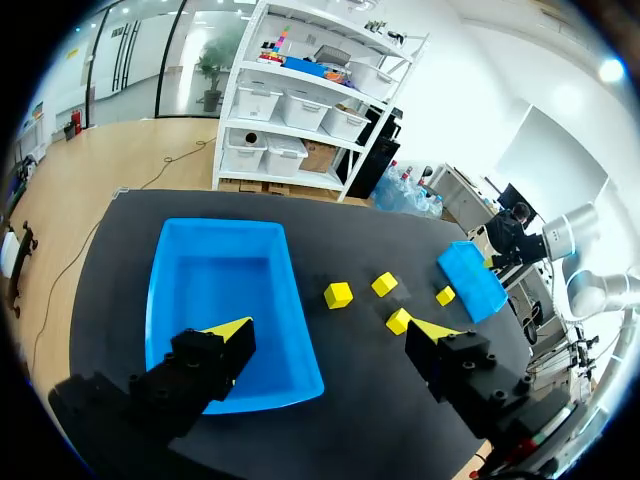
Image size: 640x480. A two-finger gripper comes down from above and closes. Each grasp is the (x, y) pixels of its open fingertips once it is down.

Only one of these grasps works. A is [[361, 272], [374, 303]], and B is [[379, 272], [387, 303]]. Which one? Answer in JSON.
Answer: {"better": "B", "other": "misses"}

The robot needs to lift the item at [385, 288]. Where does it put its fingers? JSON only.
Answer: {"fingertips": [[377, 272], [389, 302]]}

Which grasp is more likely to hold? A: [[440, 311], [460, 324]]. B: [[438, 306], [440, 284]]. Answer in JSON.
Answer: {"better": "B", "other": "misses"}

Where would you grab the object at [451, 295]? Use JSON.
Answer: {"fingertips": [[438, 286], [445, 310]]}

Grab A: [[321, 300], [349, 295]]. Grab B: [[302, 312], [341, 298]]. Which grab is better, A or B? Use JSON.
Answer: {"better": "A", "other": "finger_hits_object"}

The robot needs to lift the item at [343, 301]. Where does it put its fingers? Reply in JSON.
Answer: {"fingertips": [[316, 304], [353, 294]]}

